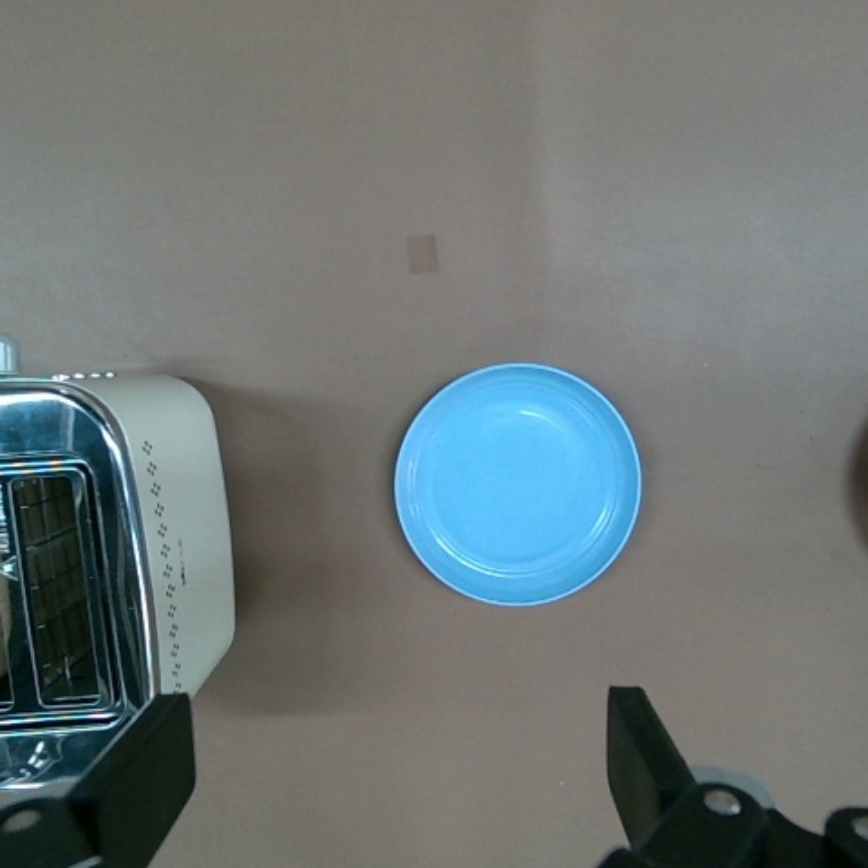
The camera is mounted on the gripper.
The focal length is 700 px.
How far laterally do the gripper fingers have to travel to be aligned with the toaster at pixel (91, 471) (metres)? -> 0.195 m to the left, more or less.
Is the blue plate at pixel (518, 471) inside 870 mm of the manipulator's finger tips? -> yes
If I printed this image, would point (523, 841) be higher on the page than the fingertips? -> No.
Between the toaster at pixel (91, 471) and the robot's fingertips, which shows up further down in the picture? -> In the picture, the robot's fingertips appear further down.
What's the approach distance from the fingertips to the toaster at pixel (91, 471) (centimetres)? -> Roughly 23.8 cm.
